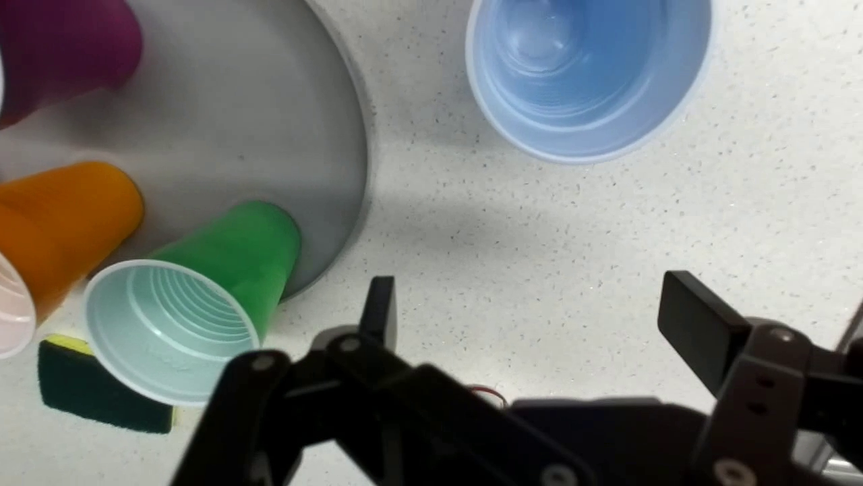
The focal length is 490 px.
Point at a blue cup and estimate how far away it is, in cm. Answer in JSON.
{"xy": [585, 66], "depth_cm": 28.8}
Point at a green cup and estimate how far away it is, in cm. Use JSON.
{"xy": [181, 304], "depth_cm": 29.4}
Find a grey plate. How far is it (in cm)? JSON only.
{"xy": [232, 127], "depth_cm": 32.3}
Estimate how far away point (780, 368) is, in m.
0.096
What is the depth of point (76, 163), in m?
0.340
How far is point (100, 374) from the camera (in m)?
0.404
